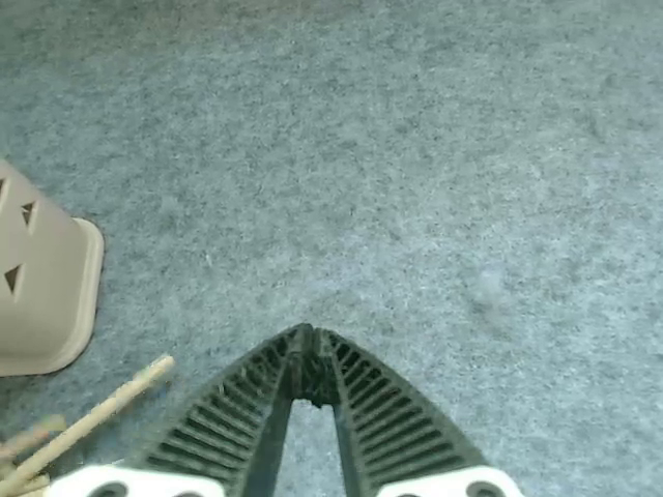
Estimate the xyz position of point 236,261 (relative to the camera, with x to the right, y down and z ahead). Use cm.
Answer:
(-4.8, 0.6, 21.1)

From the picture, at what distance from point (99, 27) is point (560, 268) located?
29.4 cm

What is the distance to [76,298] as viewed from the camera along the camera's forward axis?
0.199m

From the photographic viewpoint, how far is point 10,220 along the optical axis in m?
0.165

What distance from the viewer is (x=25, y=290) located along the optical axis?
0.554ft

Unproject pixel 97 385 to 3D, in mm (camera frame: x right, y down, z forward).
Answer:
(-100, 56, 192)

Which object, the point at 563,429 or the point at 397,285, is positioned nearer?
the point at 563,429

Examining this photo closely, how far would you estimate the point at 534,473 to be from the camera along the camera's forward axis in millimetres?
166

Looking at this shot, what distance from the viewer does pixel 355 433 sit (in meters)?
0.086

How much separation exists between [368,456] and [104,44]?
0.962 feet

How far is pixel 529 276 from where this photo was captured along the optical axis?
0.198 m

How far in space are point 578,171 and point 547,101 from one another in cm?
4.3

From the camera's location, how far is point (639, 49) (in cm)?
24.7

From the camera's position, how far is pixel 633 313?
0.618 ft

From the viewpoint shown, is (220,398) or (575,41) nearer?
(220,398)

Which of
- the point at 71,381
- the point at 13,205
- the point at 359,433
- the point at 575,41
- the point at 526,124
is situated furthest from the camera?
the point at 575,41

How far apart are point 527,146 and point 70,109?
0.243 meters

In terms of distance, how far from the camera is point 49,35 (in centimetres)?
28.6

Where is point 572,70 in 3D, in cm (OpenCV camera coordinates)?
(11.9, -9.3, 24.4)

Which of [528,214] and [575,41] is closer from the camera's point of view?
[528,214]

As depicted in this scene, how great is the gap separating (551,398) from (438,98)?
15.2 cm

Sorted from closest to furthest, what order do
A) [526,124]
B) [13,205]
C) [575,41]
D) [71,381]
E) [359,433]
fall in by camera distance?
[359,433], [13,205], [71,381], [526,124], [575,41]

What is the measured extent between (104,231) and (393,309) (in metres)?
0.142
